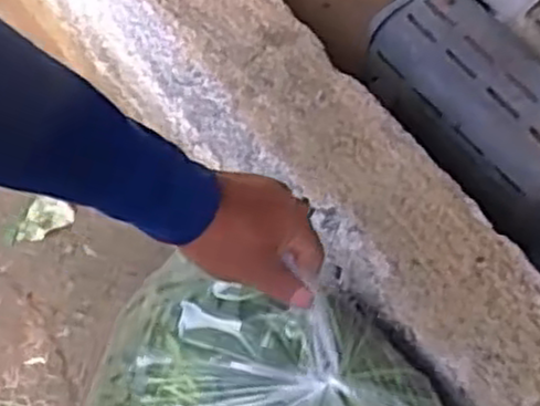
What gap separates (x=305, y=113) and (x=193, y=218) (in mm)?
247

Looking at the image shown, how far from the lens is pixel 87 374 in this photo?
1251mm

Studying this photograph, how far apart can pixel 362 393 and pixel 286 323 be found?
0.247ft

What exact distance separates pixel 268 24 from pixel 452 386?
356 millimetres

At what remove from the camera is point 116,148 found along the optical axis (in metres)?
0.46

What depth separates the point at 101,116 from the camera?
1.524 ft

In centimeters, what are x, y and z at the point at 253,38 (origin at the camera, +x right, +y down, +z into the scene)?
(-1.6, -15.1, 74.7)

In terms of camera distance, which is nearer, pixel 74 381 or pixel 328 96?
pixel 328 96

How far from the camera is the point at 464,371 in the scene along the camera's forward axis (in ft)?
2.06

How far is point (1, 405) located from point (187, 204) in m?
0.89

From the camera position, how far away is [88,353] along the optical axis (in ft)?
4.13

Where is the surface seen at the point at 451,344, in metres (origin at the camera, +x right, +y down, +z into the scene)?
(0.140, 0.110, 0.633)

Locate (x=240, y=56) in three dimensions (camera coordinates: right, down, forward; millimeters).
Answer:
(-27, -132, 737)

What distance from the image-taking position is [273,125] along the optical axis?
70.4 centimetres

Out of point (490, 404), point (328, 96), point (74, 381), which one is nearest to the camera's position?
point (490, 404)

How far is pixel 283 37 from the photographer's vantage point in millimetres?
743

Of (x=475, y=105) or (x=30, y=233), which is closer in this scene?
(x=475, y=105)

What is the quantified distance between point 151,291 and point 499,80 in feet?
1.30

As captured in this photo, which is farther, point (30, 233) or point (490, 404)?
point (30, 233)

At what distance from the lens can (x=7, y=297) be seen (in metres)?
1.29

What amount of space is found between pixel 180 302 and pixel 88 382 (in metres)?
0.65

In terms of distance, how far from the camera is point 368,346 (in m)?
0.64

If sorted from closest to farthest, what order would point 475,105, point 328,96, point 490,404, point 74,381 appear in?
point 490,404, point 328,96, point 475,105, point 74,381
